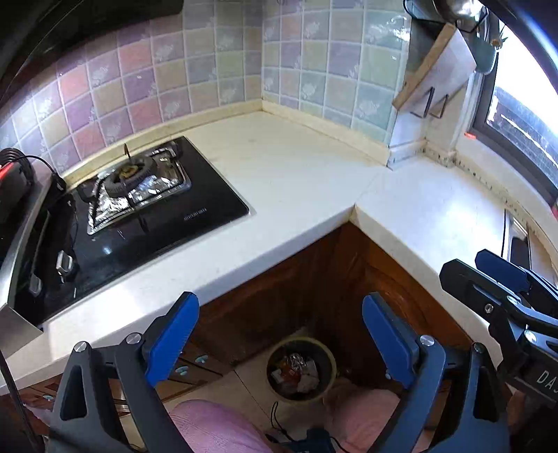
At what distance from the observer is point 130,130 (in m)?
0.481

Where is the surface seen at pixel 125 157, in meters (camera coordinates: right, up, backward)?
(-0.444, 0.225, -0.482)

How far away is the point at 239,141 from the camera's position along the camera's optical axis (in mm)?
495

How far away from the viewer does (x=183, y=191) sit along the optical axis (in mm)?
346

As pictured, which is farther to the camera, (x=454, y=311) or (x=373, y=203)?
(x=373, y=203)

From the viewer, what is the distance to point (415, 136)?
467 mm

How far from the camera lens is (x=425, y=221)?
316 millimetres

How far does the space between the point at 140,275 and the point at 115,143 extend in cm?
51.4

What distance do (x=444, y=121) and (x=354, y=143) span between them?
32.5 cm

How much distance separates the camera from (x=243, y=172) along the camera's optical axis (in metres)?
0.396

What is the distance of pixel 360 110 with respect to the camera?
425mm

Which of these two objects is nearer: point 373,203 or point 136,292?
point 136,292

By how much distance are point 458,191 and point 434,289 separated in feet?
1.099

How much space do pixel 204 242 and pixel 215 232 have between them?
2.2 centimetres

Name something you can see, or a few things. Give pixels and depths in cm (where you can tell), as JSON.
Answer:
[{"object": "L-shaped bench", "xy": [296, 181], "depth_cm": 37.5}, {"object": "window", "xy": [516, 115]}, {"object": "round bin", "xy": [330, 360], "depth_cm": 61.2}, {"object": "black gas hob", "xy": [157, 209], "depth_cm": 31.3}]

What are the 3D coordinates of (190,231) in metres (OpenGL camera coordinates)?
(-0.122, 0.005, -0.286)

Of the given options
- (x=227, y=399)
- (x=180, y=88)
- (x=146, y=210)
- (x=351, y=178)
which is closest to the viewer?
(x=146, y=210)

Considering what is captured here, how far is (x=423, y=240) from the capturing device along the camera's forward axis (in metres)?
0.286
